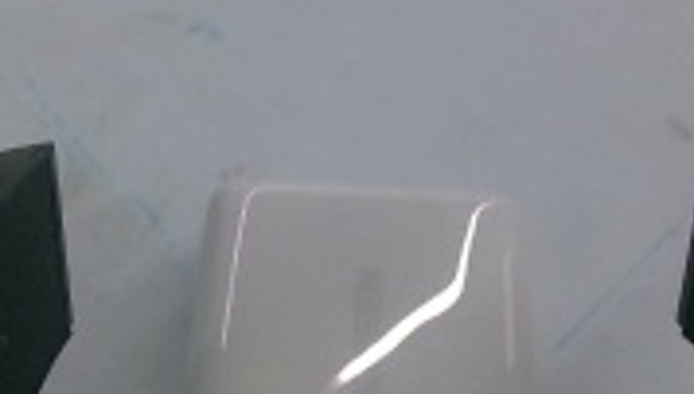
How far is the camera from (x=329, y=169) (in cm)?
15.6

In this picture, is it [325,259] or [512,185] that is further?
[512,185]

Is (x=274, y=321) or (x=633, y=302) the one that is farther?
(x=633, y=302)

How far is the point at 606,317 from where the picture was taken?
145 millimetres

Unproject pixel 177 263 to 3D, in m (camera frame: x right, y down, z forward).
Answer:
(-0.029, 0.011, 0.144)

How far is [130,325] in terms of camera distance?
13.8 cm

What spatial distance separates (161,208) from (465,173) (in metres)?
0.056

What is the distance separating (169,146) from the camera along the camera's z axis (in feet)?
0.513

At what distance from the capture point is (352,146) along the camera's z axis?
6.27 inches

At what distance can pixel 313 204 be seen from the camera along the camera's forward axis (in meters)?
0.124

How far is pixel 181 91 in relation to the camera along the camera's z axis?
16.3 centimetres

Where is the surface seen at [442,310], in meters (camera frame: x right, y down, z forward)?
(0.013, 0.015, 0.116)

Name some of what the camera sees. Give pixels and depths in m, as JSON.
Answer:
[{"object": "small white plug adapter", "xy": [368, 372], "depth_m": 0.111}]

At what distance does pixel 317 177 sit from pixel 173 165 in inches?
1.05

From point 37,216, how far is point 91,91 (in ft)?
0.237

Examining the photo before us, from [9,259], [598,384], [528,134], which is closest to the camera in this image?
[9,259]

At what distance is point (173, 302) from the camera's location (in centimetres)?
14.0

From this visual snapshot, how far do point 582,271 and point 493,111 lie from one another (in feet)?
0.119
